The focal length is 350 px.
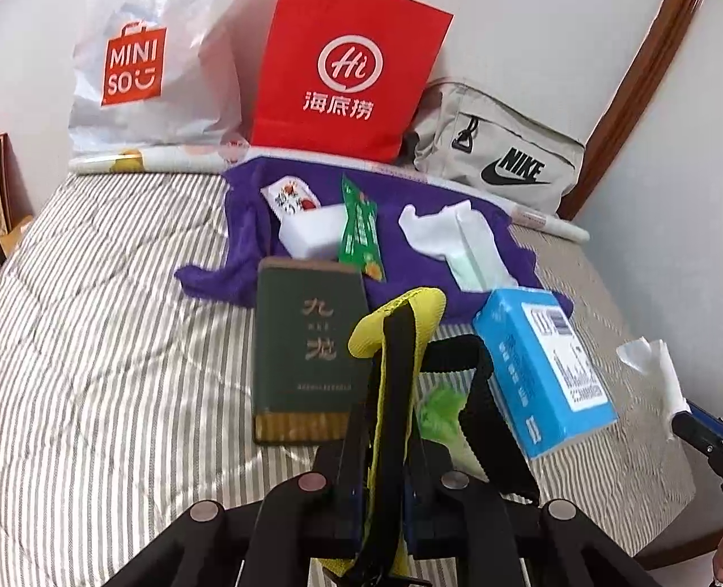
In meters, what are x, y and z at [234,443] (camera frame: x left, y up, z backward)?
(0.088, -0.101, -0.212)

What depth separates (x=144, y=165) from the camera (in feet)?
1.191

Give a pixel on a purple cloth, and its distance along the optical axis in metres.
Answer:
(430,265), 0.391 metres

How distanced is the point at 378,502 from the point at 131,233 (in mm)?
364

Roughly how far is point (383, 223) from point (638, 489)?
461mm

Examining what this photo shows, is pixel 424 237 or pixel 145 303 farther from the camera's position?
pixel 424 237

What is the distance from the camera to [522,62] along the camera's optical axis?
51.1 centimetres

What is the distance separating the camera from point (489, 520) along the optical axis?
58 millimetres

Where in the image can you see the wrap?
(654, 365)

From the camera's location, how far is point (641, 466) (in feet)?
0.942

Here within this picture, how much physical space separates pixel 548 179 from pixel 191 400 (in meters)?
0.625

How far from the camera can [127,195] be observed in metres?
0.346

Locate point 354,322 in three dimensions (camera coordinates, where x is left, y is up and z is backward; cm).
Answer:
(0.4, -1.9, -23.1)

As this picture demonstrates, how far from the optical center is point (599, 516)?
0.232 metres

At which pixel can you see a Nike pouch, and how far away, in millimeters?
(498, 153), 501 millimeters

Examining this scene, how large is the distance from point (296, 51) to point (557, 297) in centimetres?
44.9

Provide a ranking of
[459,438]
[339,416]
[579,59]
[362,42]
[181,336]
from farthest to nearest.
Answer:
[579,59]
[362,42]
[181,336]
[459,438]
[339,416]

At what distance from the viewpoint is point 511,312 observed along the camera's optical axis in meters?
0.297

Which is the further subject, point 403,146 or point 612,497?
point 403,146

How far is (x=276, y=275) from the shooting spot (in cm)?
24.0

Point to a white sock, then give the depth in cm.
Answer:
(453, 238), 39.1 cm

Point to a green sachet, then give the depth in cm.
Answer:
[360,231], 33.8 cm

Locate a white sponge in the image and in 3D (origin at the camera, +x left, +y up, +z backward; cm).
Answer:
(309,231), at (4.9, 5.8, -32.0)
